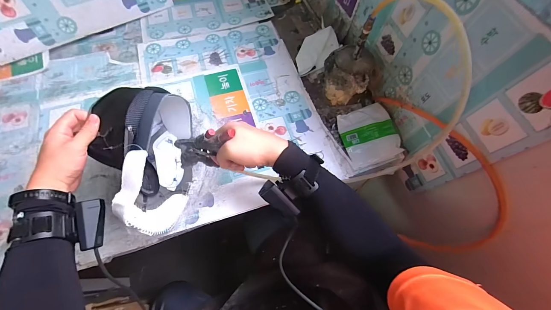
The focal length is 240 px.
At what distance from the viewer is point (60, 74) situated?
0.614 m

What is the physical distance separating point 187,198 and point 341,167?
33.3cm

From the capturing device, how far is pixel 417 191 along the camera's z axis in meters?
0.576

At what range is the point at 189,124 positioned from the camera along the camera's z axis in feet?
1.713

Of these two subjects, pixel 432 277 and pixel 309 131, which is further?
pixel 309 131

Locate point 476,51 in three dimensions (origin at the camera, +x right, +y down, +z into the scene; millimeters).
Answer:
(308, -158, 371)

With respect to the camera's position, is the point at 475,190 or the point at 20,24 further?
the point at 20,24

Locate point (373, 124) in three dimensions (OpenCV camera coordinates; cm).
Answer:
(22.7, -7.0, 56.0)

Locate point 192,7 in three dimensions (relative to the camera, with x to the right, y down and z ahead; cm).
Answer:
(-26.1, -46.3, 76.1)

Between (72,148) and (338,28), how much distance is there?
2.248 feet

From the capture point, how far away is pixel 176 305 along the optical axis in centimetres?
65.9

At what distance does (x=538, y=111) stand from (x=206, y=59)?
0.667 m

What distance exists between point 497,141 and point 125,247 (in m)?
0.657

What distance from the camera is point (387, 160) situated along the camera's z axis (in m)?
0.560

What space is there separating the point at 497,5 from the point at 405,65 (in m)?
0.181

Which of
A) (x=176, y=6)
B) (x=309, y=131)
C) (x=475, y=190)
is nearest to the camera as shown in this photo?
(x=475, y=190)

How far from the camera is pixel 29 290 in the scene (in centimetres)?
29.4

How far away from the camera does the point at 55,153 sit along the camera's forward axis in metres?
0.356

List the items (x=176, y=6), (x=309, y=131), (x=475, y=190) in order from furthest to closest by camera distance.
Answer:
(x=176, y=6), (x=309, y=131), (x=475, y=190)

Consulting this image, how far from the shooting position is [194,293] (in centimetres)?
69.3

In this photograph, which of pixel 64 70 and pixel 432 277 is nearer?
pixel 432 277

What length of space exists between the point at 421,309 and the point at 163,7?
0.933 m

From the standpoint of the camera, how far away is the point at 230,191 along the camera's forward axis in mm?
495
